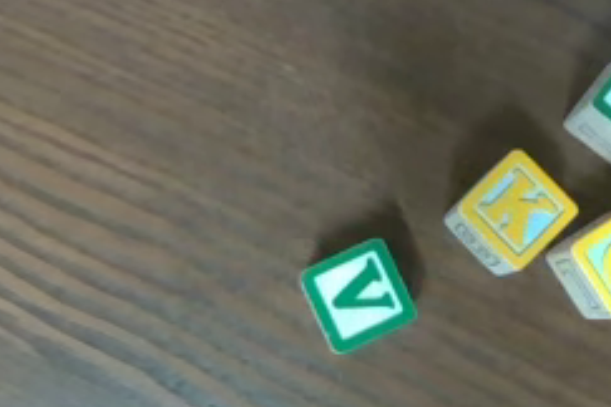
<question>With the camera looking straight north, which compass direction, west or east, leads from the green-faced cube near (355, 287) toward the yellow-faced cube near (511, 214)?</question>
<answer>East</answer>
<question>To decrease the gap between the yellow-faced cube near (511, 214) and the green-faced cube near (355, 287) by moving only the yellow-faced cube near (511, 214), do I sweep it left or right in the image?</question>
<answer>Left</answer>
